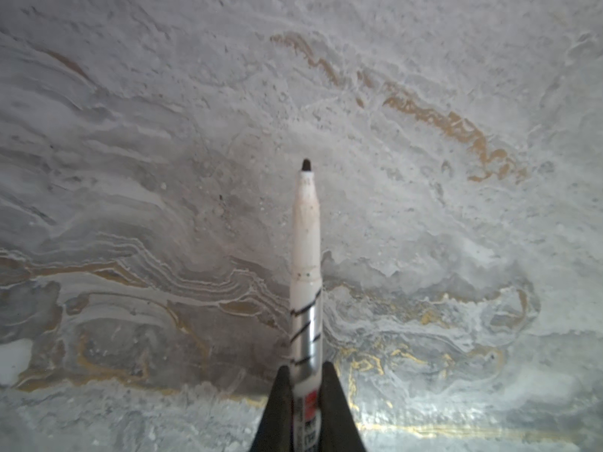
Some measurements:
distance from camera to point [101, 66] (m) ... 0.11
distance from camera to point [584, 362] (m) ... 0.11
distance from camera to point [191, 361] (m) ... 0.11
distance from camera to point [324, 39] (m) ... 0.11
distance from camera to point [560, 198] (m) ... 0.12
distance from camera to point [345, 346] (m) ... 0.11
